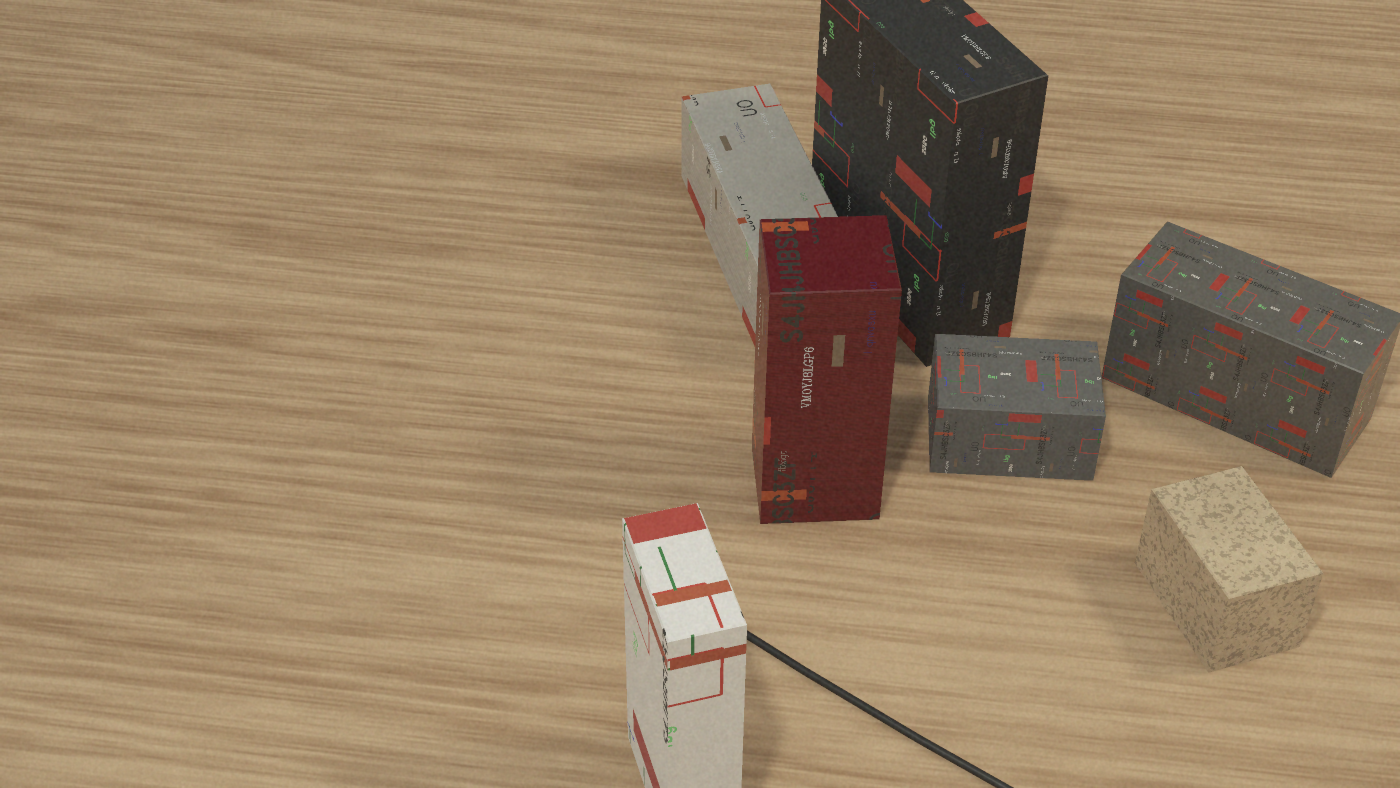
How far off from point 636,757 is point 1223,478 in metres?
0.372

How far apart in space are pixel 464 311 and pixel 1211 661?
540 millimetres

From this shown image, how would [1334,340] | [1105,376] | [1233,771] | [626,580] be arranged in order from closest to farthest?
[626,580] → [1233,771] → [1334,340] → [1105,376]

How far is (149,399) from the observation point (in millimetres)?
1304

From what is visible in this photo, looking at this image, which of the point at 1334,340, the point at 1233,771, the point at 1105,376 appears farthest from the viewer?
the point at 1105,376

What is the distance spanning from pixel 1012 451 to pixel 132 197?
2.157ft

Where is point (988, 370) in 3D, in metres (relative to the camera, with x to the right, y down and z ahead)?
(0.176, -0.014, 1.246)

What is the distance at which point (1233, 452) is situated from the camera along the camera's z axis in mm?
1275

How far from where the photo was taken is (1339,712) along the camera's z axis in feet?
3.695

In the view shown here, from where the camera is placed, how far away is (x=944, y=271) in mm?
1279

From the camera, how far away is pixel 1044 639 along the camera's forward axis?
116.3 centimetres

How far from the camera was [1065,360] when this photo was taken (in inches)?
49.34

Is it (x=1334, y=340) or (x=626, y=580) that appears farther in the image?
(x=1334, y=340)

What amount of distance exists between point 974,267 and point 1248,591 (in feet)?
0.954

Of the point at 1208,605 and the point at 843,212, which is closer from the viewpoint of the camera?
the point at 1208,605

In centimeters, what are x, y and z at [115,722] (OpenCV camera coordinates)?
(-31.9, 18.0, 111.5)

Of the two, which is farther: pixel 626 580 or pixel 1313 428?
pixel 1313 428

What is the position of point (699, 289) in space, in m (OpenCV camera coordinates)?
(0.000, -0.071, 1.388)

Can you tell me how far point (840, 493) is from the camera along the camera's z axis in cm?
121.3

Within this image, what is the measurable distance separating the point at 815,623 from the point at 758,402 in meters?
0.135

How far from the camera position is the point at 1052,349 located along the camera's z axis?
1.261 meters

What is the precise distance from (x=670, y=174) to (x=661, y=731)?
58.3cm

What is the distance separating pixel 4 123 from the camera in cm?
152.3
